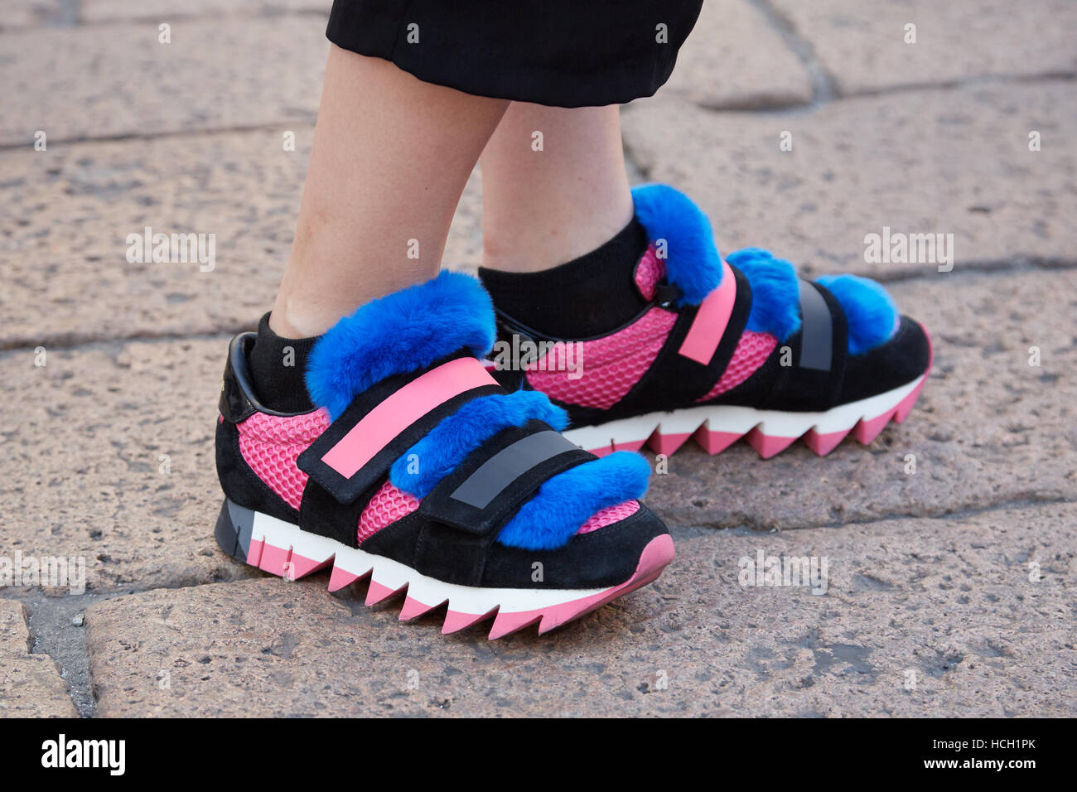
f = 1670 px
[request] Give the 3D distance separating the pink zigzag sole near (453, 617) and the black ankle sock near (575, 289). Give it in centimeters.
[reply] ~22.2 centimeters
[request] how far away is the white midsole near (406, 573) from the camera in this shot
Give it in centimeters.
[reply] Around 90.5 centimeters.
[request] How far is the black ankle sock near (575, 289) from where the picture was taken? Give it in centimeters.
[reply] Looks like 99.8 centimeters.
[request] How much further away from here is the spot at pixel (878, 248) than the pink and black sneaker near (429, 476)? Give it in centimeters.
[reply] 43.3 centimeters farther.
